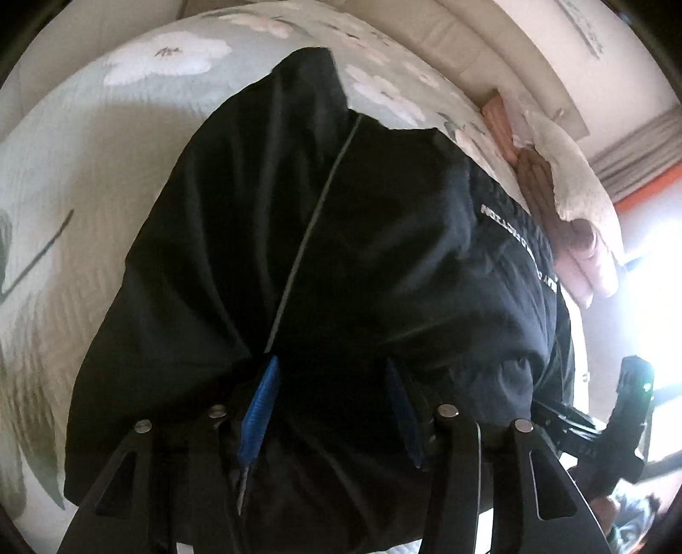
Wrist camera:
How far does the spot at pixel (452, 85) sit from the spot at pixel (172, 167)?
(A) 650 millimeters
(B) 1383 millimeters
(B) 1383 millimeters
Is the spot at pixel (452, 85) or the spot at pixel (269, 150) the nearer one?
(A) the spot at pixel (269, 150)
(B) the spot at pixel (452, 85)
(A) the spot at pixel (269, 150)
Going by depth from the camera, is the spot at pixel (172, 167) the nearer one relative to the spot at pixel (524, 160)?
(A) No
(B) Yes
(B) Yes
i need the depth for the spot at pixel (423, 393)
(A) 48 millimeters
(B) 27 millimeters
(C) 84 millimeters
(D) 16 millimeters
(C) 84 millimeters
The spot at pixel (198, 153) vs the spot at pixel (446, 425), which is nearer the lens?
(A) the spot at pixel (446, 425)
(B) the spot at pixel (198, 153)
(A) the spot at pixel (446, 425)
